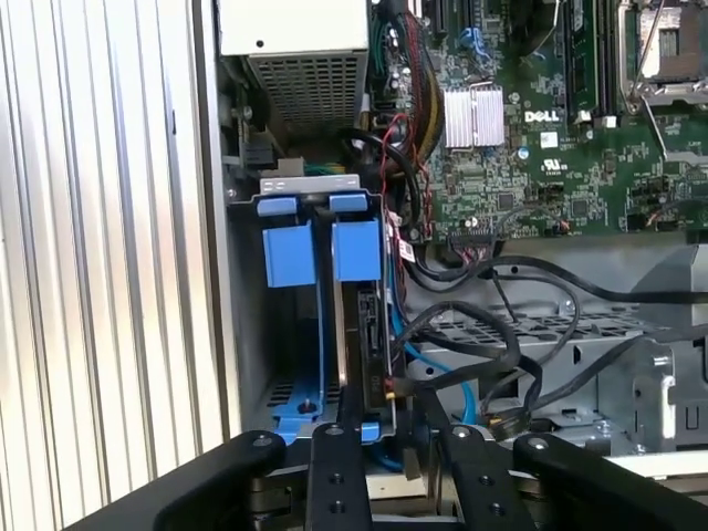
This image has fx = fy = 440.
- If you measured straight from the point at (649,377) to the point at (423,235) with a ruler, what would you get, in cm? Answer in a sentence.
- Between the point at (649,377) and the point at (423,235), the distance is 17.1 centimeters.
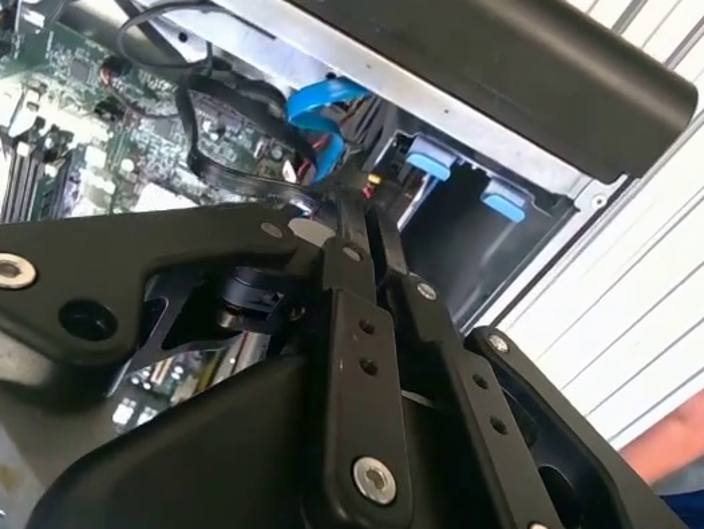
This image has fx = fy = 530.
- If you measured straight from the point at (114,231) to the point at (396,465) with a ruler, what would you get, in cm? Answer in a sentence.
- Between the point at (114,231) and the point at (396,465), the distance is 5.7 centimeters.
